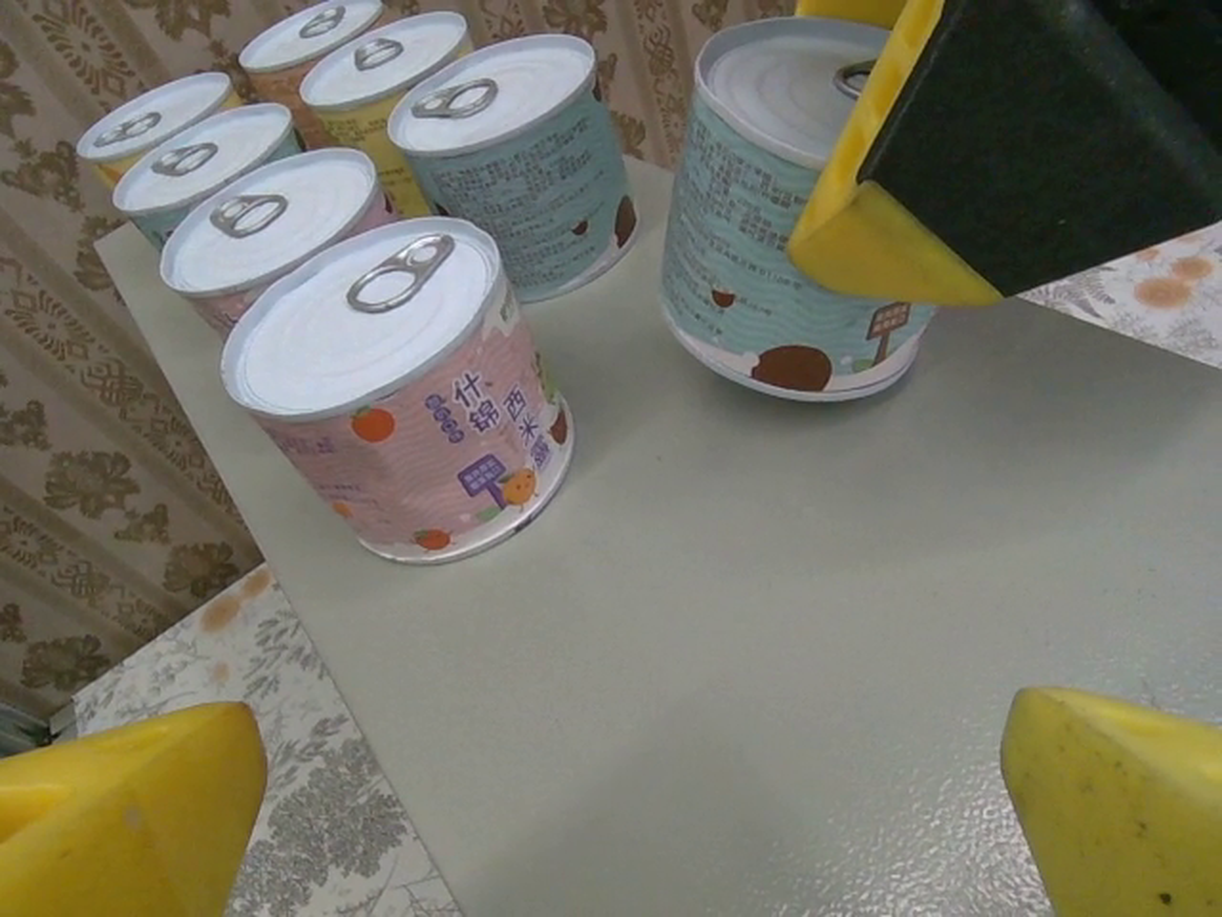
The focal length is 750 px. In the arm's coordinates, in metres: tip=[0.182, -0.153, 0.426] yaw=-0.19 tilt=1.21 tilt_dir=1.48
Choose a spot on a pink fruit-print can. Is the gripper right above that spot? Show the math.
Pink fruit-print can: pixel (388, 363)
Spot straight below the gripper: (717, 865)
Gap right in the picture ~ -0.056 m
Gap up in the picture ~ 0.092 m
Picture right, in the arm's axes = (cos(yaw), sin(yaw)) = (cos(-0.19), sin(-0.19)) = (0.982, -0.189)
Picture up, in the arm's axes = (-sin(yaw), cos(yaw)) = (0.189, 0.982)
Move = gap right * picture right + gap up * picture up = -0.056 * (0.982, -0.189) + 0.092 * (0.189, 0.982) = (-0.038, 0.101) m
Target = tip + move = (0.182, -0.153) + (-0.038, 0.101) = (0.144, -0.052) m
Length of the move = sqrt((-0.038)**2 + 0.101**2) = 0.108 m
Lined up (within 0.02 m)? 0.108 >= 0.02, so no
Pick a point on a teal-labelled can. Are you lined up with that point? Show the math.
Teal-labelled can: pixel (506, 138)
Spot straight below the gripper: (717, 865)
Gap right in the picture ~ -0.036 m
Gap up in the picture ~ 0.190 m
Picture right, in the arm's axes = (cos(yaw), sin(yaw)) = (cos(-0.19), sin(-0.19)) = (0.982, -0.189)
Picture up, in the arm's axes = (-sin(yaw), cos(yaw)) = (0.189, 0.982)
Move = gap right * picture right + gap up * picture up = -0.036 * (0.982, -0.189) + 0.190 * (0.189, 0.982) = (0.001, 0.193) m
Target = tip + move = (0.182, -0.153) + (0.001, 0.193) = (0.183, 0.040) m
Length of the move = sqrt(0.001**2 + 0.193**2) = 0.193 m
Lined up (within 0.02 m)? 0.193 >= 0.02, so no
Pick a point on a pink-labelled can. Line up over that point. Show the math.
Pink-labelled can: pixel (264, 224)
Spot straight below the gripper: (717, 865)
Gap right in the picture ~ -0.119 m
Gap up in the picture ~ 0.177 m
Picture right, in the arm's axes = (cos(yaw), sin(yaw)) = (cos(-0.19), sin(-0.19)) = (0.982, -0.189)
Picture up, in the arm's axes = (-sin(yaw), cos(yaw)) = (0.189, 0.982)
Move = gap right * picture right + gap up * picture up = -0.119 * (0.982, -0.189) + 0.177 * (0.189, 0.982) = (-0.083, 0.196) m
Target = tip + move = (0.182, -0.153) + (-0.083, 0.196) = (0.099, 0.043) m
Length of the move = sqrt((-0.083)**2 + 0.196**2) = 0.213 m
Lined up to begin with (within 0.02 m)? 0.213 >= 0.02, so no
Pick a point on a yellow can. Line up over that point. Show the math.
Yellow can: pixel (167, 109)
Spot straight below the gripper: (717, 865)
Gap right in the picture ~ -0.219 m
Gap up in the picture ~ 0.318 m
Picture right, in the arm's axes = (cos(yaw), sin(yaw)) = (cos(-0.19), sin(-0.19)) = (0.982, -0.189)
Picture up, in the arm's axes = (-sin(yaw), cos(yaw)) = (0.189, 0.982)
Move = gap right * picture right + gap up * picture up = -0.219 * (0.982, -0.189) + 0.318 * (0.189, 0.982) = (-0.155, 0.354) m
Target = tip + move = (0.182, -0.153) + (-0.155, 0.354) = (0.027, 0.201) m
Length of the move = sqrt((-0.155)**2 + 0.354**2) = 0.386 m
Lined up to begin with (within 0.02 m)? 0.386 >= 0.02, so no
